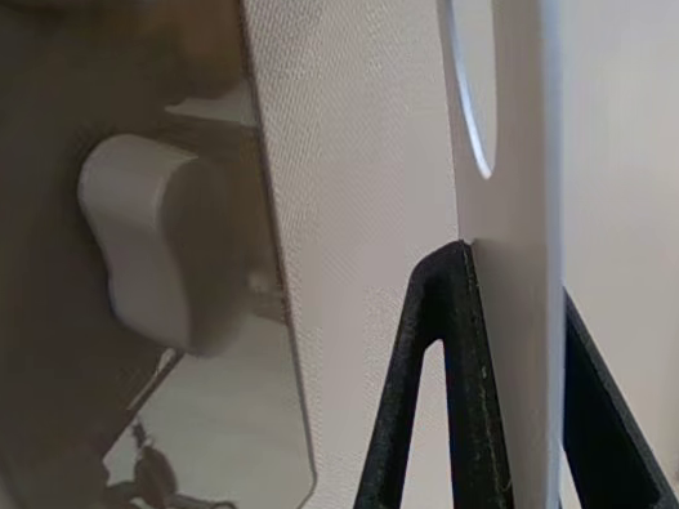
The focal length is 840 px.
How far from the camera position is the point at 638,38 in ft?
1.79

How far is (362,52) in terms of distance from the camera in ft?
1.05

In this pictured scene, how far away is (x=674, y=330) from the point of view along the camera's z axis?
88.0 centimetres

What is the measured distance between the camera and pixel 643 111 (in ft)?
1.95

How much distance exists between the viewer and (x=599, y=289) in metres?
0.65

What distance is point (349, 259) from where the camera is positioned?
352 mm

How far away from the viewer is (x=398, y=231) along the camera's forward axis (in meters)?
0.38
